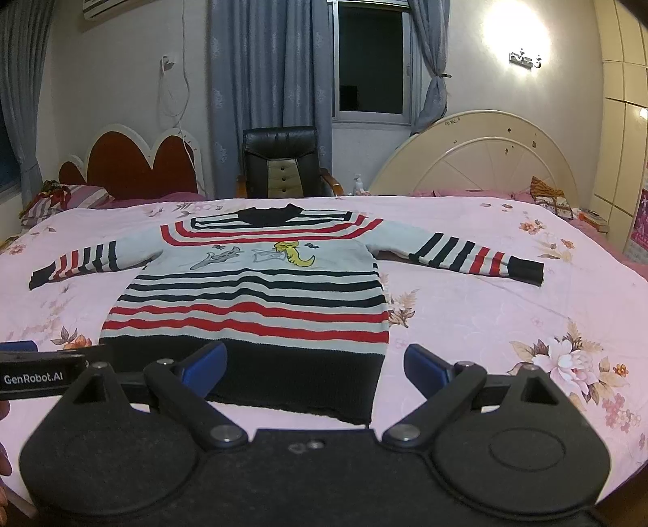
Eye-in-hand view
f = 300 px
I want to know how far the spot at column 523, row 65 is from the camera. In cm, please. approximately 143.8 centimeters
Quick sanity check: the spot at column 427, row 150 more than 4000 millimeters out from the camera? no
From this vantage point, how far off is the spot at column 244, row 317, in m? approximately 0.395 meters
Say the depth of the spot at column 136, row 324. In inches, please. approximately 15.1 inches
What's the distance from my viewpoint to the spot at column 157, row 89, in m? approximately 1.598 meters
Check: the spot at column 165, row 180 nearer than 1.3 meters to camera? no
